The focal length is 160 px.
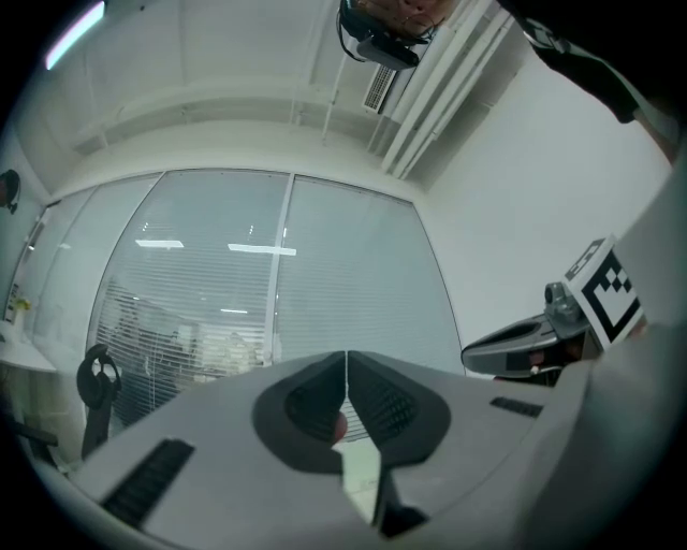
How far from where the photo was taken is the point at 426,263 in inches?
41.72

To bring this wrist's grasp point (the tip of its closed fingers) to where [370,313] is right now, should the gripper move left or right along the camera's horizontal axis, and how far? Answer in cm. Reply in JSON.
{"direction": "right", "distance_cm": 11.7}

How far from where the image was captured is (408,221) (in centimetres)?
121.4

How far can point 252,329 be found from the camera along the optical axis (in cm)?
58.3

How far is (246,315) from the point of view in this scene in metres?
0.598

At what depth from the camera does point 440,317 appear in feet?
2.936

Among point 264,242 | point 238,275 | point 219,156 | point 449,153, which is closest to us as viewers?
point 238,275

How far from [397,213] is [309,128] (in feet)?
5.121

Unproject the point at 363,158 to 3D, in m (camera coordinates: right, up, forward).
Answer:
(0.190, 1.214, 1.495)

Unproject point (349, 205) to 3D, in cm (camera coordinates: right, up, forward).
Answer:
(2.8, 47.3, 108.2)

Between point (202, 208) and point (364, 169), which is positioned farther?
point (364, 169)

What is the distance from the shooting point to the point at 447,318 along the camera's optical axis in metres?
0.906

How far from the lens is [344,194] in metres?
1.120

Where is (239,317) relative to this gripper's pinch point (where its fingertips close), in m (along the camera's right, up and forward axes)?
(-0.442, -0.129, 0.475)

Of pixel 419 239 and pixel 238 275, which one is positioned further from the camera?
pixel 419 239

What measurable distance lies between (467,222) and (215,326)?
172.2 centimetres

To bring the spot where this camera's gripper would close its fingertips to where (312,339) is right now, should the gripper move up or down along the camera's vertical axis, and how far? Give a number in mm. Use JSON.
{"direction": "down", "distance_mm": 228}

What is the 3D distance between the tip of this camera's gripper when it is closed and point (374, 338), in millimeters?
675

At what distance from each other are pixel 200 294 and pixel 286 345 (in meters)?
0.441

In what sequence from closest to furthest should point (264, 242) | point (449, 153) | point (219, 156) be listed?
1. point (264, 242)
2. point (219, 156)
3. point (449, 153)

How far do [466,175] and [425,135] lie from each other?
1.693 feet

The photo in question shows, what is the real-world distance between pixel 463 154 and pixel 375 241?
51.87 inches

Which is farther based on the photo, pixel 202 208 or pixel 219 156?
pixel 219 156

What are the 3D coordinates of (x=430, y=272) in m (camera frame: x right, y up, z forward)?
(0.589, 0.006, 1.038)

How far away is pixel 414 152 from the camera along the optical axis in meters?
1.277

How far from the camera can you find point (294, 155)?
1196 millimetres

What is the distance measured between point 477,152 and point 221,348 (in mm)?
2177
